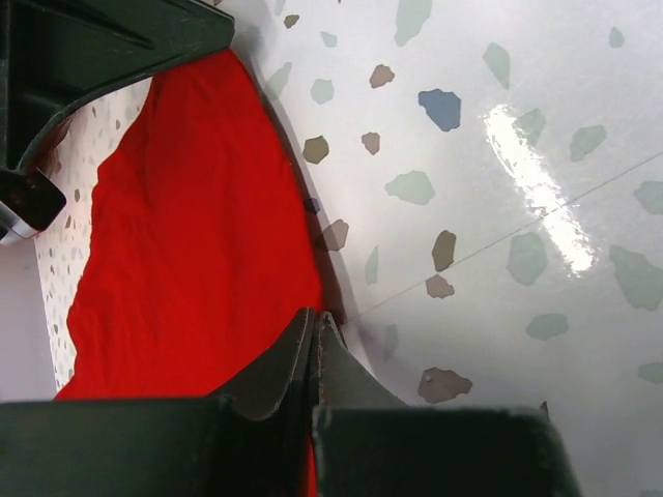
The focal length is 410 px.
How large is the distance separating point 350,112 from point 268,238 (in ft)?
0.225

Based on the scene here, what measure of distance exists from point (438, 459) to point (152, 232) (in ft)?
0.944

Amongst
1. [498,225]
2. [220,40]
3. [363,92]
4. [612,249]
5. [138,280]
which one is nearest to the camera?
[612,249]

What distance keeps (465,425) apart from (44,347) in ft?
2.207

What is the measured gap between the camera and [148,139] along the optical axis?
0.272m

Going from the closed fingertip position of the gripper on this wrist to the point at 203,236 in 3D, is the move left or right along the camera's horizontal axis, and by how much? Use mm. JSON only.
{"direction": "left", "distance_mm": 68}

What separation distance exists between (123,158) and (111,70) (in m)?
0.141

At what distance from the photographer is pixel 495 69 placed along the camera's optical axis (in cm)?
12.2

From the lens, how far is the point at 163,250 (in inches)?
10.53

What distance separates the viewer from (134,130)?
288 millimetres

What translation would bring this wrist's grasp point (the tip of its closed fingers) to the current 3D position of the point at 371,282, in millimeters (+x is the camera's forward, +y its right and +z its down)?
(9, 21, -13)

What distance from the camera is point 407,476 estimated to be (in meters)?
0.030

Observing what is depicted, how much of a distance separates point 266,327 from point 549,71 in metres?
0.152

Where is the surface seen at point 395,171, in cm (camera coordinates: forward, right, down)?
(14.8, 2.1, -2.9)

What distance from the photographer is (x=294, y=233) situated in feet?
0.583

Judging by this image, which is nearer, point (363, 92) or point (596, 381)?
point (596, 381)

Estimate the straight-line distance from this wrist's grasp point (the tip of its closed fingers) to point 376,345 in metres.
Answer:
0.027

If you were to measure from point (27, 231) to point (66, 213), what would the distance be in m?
0.271

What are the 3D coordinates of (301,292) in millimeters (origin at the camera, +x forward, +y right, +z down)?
(176, -16, 18)

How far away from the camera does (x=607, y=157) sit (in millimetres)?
103

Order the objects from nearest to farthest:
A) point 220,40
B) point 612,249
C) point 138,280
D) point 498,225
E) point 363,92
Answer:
point 612,249 < point 498,225 < point 363,92 < point 220,40 < point 138,280

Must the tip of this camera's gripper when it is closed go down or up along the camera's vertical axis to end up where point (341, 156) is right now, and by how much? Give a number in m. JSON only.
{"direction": "up", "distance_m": 0.063}

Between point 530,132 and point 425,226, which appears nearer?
point 530,132

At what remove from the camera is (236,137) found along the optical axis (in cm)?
20.2

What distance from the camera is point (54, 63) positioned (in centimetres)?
17.2

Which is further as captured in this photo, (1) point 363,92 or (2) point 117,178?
(2) point 117,178

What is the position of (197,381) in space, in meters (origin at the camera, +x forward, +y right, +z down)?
(0.244, -0.085, 0.079)
